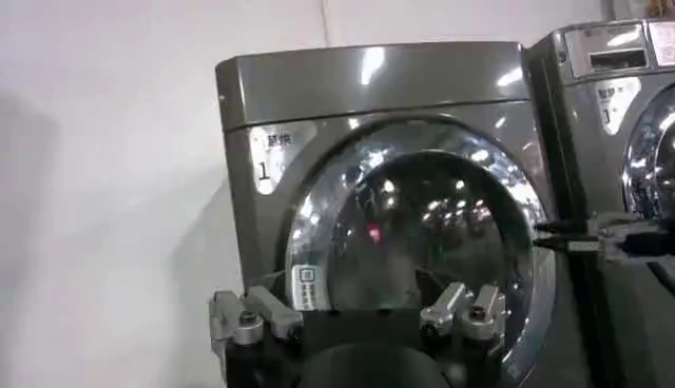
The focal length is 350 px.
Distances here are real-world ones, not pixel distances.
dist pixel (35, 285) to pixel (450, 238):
129.5 cm
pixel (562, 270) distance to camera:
76.6 cm
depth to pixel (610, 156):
76.9 cm
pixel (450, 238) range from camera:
67.2 cm
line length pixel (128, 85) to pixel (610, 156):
148.3 cm
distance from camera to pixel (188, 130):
128.4 cm
